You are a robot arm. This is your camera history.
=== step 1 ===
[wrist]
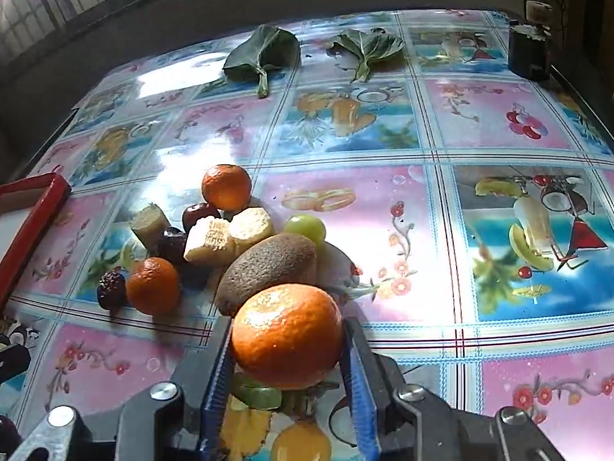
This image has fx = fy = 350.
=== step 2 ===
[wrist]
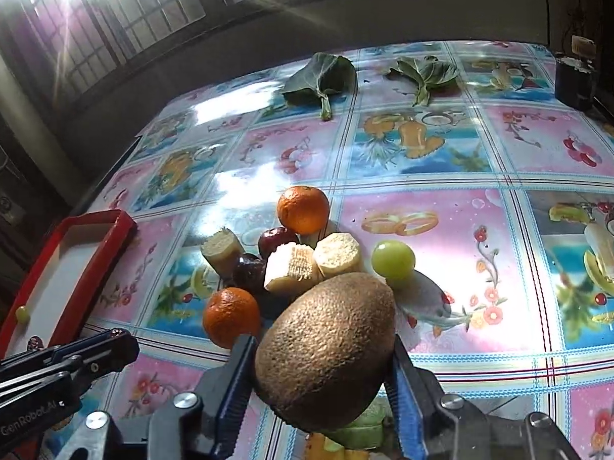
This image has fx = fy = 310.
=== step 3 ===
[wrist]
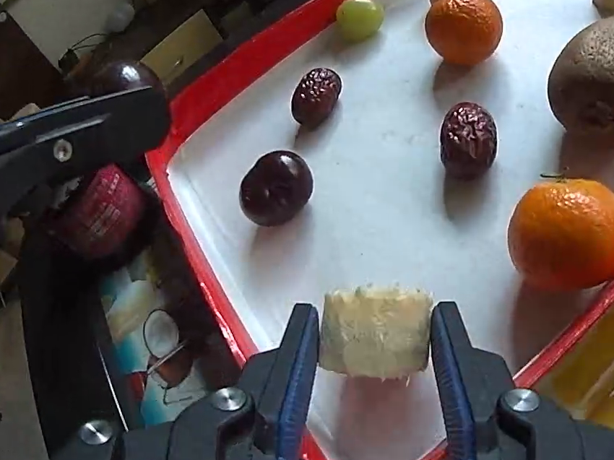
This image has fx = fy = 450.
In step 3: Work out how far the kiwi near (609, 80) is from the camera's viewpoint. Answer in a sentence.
The distance between the lens and the kiwi near (609, 80) is 13 centimeters.
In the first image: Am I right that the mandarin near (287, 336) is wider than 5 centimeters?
No.
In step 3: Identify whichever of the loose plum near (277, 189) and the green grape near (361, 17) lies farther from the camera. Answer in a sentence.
Of the loose plum near (277, 189) and the green grape near (361, 17), the one farther from the camera is the green grape.
